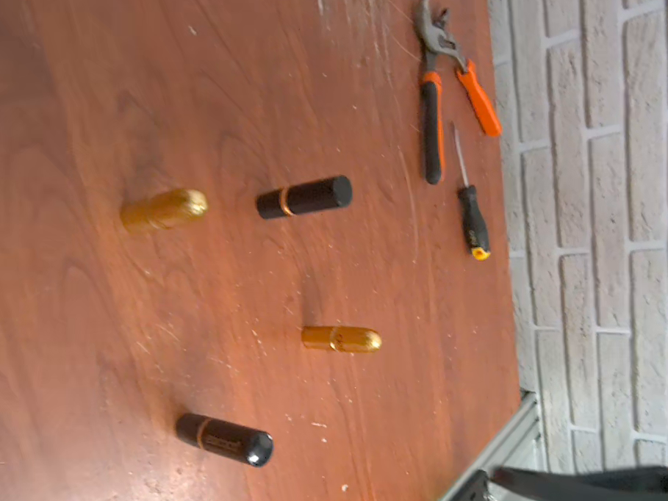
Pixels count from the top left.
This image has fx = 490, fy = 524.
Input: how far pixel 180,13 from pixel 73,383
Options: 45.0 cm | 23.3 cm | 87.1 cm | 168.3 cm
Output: 23.3 cm
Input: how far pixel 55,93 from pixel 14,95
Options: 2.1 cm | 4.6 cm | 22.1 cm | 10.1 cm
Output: 2.1 cm
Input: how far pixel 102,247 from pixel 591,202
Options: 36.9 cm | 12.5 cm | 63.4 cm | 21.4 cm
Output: 63.4 cm
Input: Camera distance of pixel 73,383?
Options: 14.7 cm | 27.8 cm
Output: 27.8 cm
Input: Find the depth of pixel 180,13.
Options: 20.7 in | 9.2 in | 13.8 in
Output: 13.8 in
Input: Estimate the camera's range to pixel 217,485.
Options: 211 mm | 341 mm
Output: 341 mm
